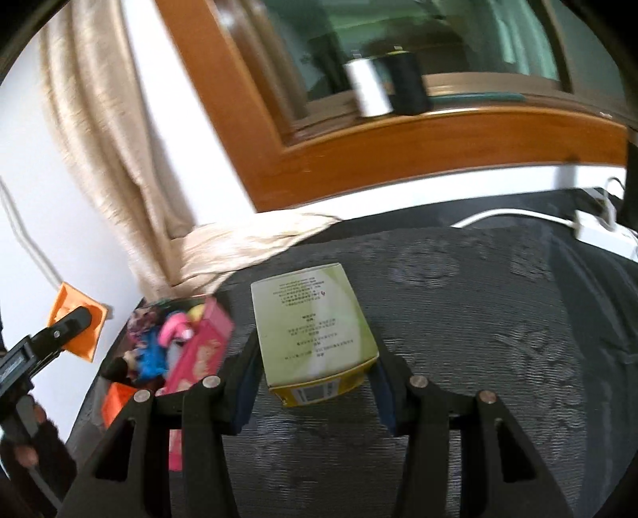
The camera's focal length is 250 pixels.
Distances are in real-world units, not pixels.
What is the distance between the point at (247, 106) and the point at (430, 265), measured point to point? roughly 14.8 in
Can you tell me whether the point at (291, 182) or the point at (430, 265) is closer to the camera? the point at (430, 265)
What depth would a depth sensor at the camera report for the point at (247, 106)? roughly 13.1 in
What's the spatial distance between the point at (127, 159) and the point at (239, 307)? roughly 12.5 in
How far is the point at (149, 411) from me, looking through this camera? roughly 2.2 in
